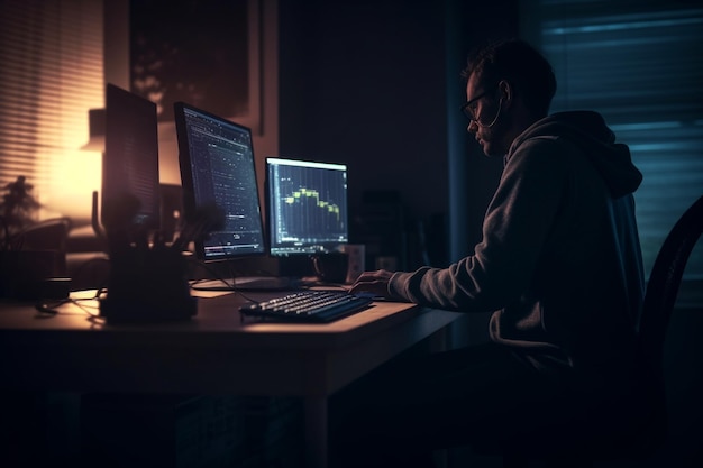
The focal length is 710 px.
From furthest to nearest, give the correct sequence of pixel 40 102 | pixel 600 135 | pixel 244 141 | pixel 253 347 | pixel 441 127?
pixel 40 102 > pixel 441 127 > pixel 244 141 > pixel 600 135 > pixel 253 347

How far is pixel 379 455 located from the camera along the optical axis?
139cm

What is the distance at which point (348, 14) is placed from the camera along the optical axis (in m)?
3.12

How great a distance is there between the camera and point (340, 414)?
1445 millimetres

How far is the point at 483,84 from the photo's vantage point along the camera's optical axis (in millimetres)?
1823

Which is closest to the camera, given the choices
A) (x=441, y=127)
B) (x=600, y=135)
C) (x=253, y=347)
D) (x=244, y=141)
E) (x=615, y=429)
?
(x=253, y=347)

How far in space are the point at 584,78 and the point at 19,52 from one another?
3.39m

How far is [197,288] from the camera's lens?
205cm

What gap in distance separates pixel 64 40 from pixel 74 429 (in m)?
3.76

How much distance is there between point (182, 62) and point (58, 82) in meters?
1.80

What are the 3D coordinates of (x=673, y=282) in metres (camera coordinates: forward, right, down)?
(1.34, 0.61, 0.09)

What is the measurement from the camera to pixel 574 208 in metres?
1.47

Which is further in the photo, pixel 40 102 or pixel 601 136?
pixel 40 102

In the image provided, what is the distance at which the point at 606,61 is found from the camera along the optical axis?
3199 mm

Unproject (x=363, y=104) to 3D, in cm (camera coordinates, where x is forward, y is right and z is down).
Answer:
(310, 5, -56)

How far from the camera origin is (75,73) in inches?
188

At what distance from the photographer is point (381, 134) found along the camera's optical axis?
3064mm

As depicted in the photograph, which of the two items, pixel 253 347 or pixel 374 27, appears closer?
pixel 253 347

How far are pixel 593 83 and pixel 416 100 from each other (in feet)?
2.77

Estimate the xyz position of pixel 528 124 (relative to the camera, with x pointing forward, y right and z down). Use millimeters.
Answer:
(1811, 451, -280)

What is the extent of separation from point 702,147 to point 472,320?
1.25m

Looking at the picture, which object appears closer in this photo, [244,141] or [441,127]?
[244,141]

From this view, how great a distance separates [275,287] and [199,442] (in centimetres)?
55
